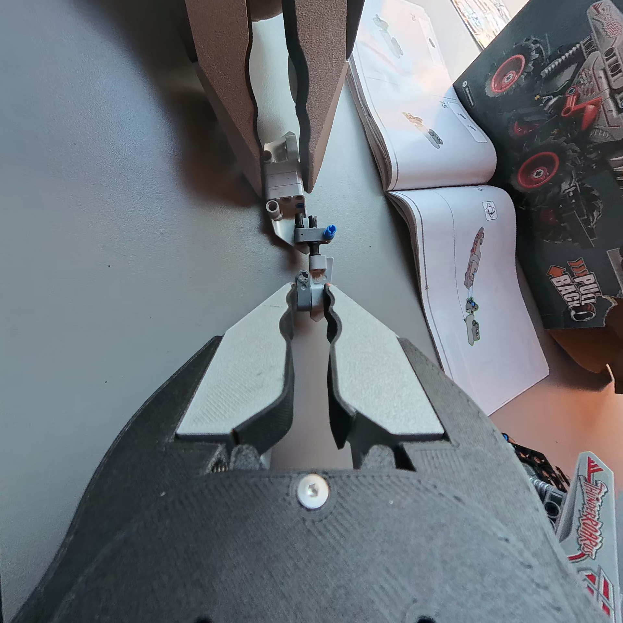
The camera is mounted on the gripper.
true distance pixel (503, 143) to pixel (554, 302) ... 15 cm
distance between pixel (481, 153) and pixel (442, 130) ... 4 cm
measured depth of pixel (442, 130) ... 22 cm
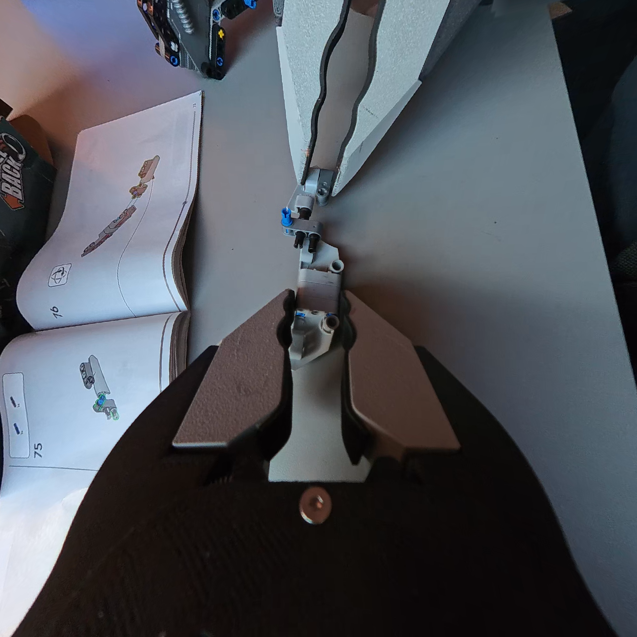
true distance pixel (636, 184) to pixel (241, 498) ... 22 cm
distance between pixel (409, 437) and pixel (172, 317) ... 15 cm
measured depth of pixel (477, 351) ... 13 cm
